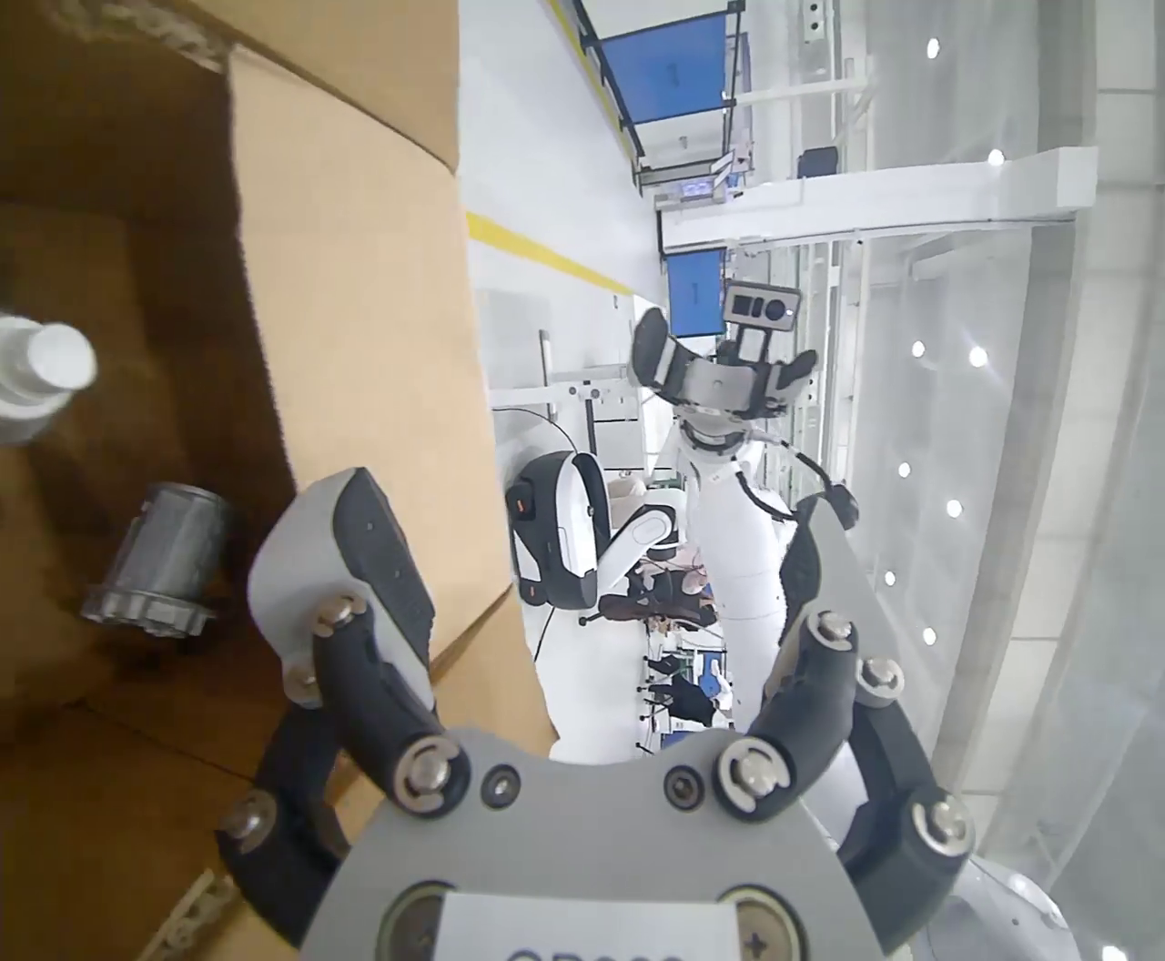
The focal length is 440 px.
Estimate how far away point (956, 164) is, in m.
5.124
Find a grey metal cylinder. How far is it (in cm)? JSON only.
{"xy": [165, 565], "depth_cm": 18.7}
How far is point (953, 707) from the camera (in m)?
6.275
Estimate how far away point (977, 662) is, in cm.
608.8
